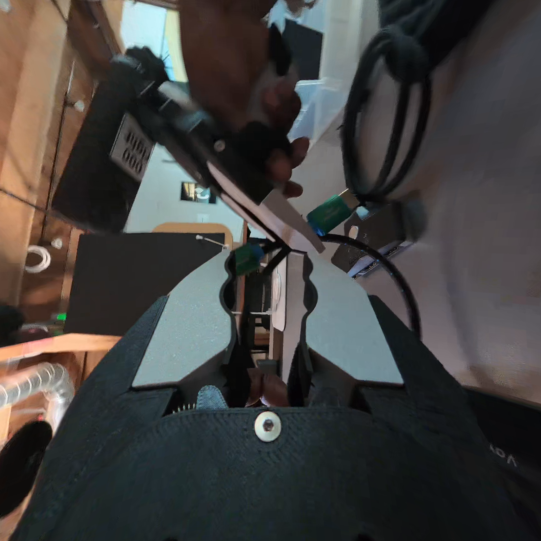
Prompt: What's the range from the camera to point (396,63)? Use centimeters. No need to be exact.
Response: 18 cm

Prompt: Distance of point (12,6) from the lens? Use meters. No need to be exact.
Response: 2.59 m

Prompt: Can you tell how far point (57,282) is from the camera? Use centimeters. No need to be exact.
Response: 354 cm

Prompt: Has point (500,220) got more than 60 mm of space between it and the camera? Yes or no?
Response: yes

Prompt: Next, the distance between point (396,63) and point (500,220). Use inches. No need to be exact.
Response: 6 in

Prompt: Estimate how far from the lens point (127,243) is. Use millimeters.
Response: 641 mm

